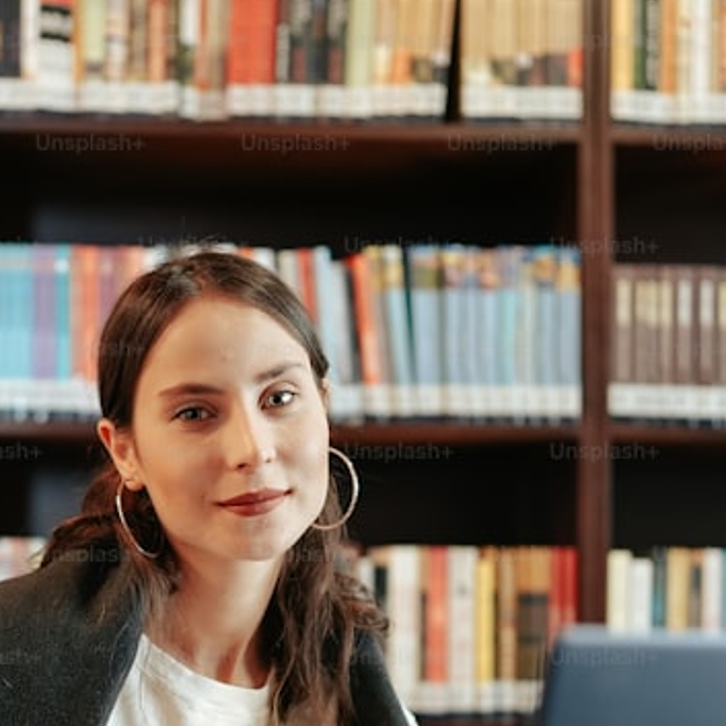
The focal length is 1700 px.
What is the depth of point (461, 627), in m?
2.625
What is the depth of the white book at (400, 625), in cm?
261.9
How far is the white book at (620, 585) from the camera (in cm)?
261.3
